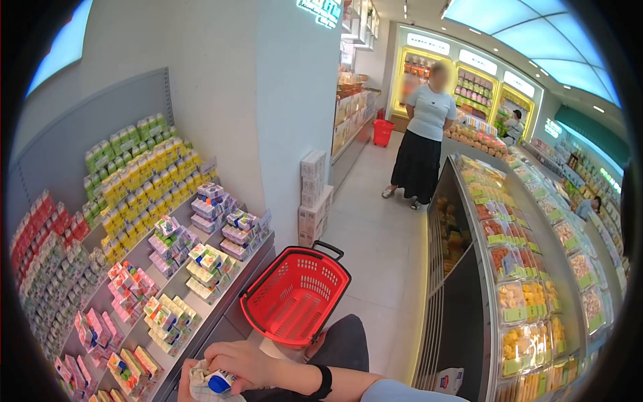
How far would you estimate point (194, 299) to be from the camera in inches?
26.35

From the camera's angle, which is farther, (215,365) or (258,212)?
(258,212)

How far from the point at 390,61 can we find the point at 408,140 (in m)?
3.97

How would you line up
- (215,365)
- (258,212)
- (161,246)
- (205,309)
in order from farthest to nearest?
(258,212) > (205,309) > (161,246) > (215,365)

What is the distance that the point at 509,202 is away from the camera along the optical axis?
0.94 m

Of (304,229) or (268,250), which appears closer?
(268,250)

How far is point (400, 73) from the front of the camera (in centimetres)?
442.7

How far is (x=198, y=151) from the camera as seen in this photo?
0.87 metres

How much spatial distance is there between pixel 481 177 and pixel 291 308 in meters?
1.56

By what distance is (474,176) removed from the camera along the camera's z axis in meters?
1.19

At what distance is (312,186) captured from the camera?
4.040 feet

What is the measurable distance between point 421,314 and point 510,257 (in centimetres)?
83.0

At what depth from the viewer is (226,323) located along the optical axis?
0.73 metres

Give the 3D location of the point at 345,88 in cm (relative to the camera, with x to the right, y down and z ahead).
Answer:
(22.3, -119.2, 177.6)

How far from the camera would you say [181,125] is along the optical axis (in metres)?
0.83

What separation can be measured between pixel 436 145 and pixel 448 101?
0.49 metres

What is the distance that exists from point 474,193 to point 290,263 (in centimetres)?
116.7

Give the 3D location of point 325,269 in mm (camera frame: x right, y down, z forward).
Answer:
(12, 313, 1052)

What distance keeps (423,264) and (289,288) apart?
108.1 cm

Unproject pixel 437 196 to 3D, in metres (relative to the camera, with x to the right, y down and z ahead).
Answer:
(1.162, -0.138, 1.866)

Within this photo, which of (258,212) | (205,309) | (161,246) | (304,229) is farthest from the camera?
(304,229)

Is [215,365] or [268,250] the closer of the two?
[215,365]

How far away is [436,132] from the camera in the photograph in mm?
1631
